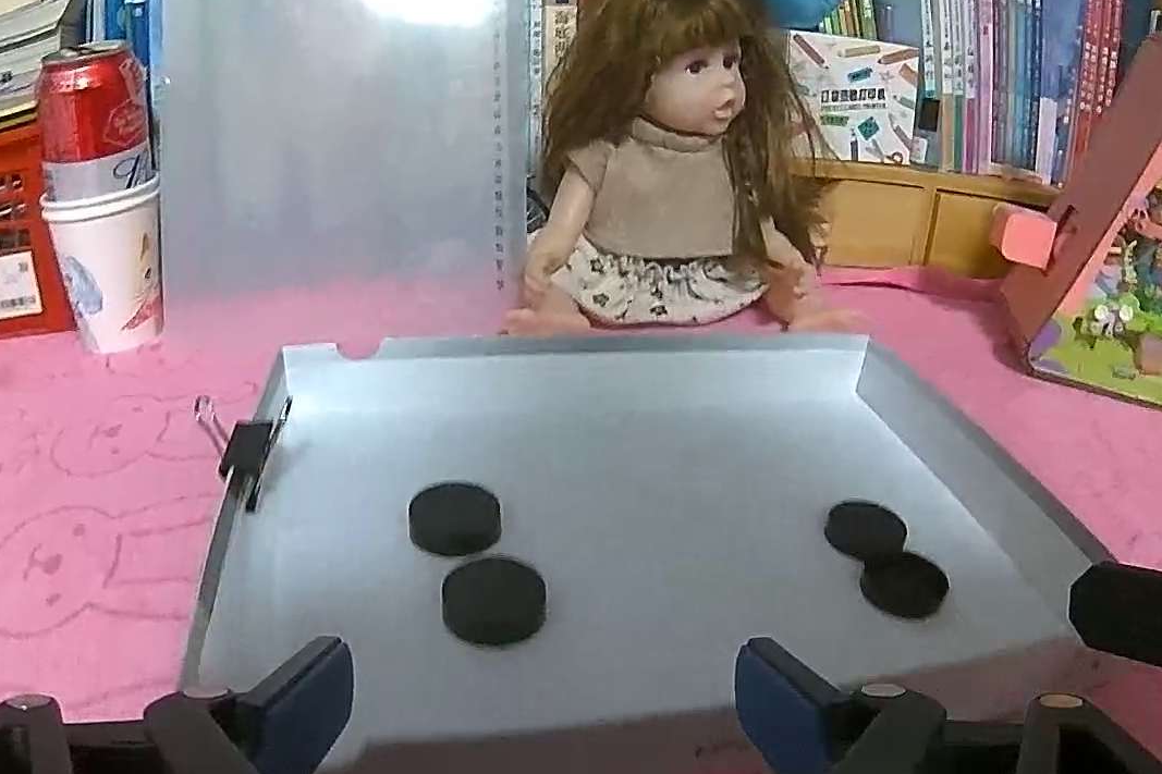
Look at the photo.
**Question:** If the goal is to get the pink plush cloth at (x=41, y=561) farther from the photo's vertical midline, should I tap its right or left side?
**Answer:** right

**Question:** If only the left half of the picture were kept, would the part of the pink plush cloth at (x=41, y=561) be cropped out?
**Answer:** no

